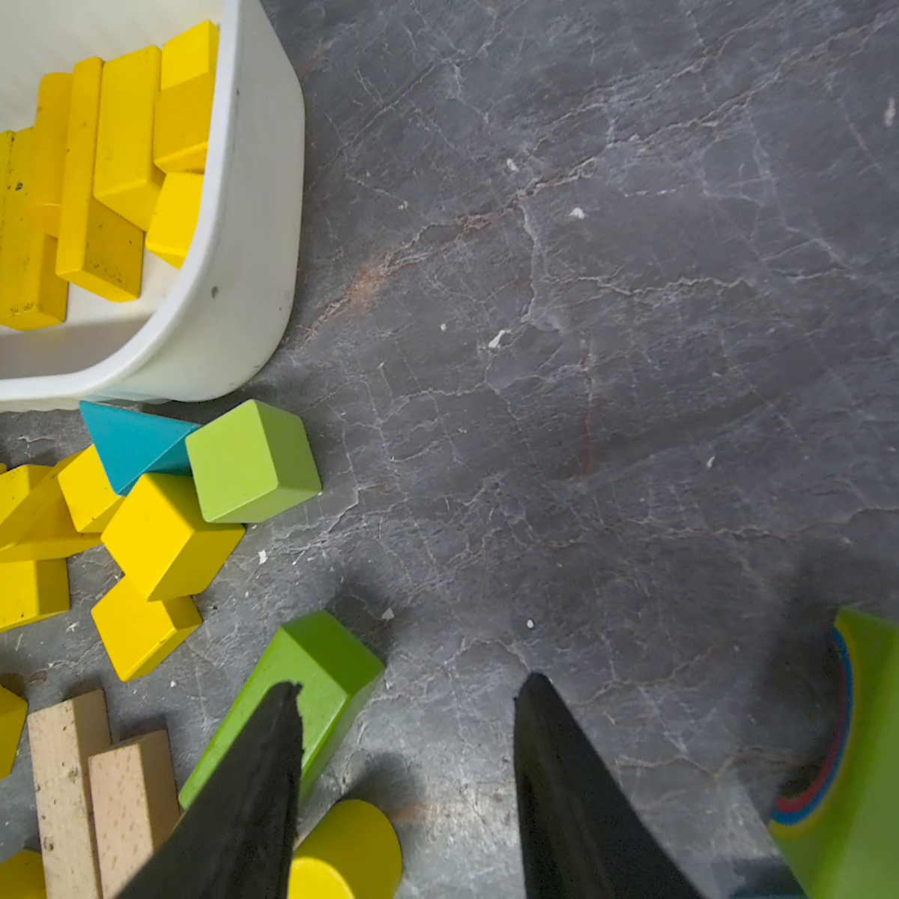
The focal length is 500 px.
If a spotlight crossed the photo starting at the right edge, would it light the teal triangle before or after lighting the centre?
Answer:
After.
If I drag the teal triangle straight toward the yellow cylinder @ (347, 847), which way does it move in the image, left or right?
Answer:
Right.
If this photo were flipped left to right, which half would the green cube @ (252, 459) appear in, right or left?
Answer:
Right.
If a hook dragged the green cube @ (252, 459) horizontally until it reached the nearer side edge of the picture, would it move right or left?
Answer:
Left.
